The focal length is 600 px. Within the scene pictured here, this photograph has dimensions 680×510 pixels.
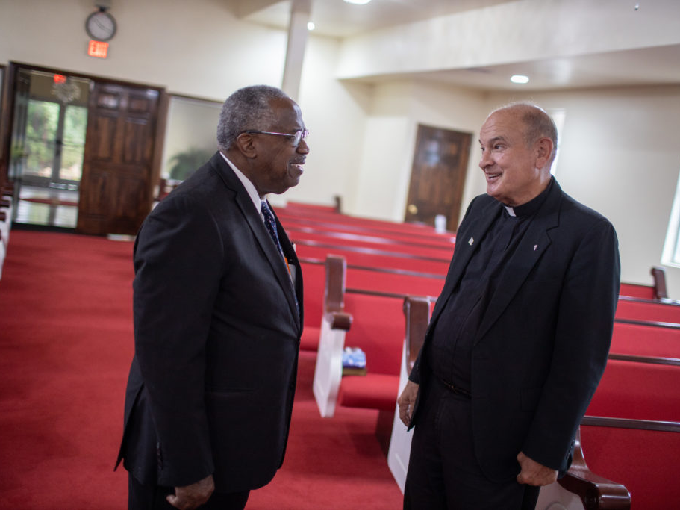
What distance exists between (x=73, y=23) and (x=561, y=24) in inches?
239

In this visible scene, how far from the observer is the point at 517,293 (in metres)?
1.32

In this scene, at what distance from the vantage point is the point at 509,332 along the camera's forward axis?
1314mm

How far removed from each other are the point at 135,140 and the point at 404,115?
3.85 meters

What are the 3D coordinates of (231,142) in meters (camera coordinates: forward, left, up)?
(1.26, 0.23, 0.23)

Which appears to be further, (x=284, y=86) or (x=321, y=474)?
(x=284, y=86)

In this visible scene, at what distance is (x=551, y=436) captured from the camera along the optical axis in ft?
4.16

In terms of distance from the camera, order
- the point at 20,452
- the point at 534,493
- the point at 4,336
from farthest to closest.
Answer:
the point at 4,336, the point at 20,452, the point at 534,493

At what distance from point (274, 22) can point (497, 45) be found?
3.56 m

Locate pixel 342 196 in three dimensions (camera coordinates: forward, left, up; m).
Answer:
(9.85, -0.04, 0.96)

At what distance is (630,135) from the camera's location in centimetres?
694

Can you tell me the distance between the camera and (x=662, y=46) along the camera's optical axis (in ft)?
15.8

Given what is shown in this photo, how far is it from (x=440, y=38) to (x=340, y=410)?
17.4 ft

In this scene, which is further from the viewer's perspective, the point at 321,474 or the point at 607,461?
the point at 321,474

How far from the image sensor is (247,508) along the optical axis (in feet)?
7.32

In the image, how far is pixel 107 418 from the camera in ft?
9.26

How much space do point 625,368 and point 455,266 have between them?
2.98ft

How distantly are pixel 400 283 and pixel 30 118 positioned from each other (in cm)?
717

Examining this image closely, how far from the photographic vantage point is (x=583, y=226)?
128 centimetres

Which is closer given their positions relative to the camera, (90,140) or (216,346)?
(216,346)

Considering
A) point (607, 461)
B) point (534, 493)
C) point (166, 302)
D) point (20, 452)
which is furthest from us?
point (20, 452)

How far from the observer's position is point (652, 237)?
263 inches

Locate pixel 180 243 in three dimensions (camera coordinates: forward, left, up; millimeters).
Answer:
(1081, 286, 21)
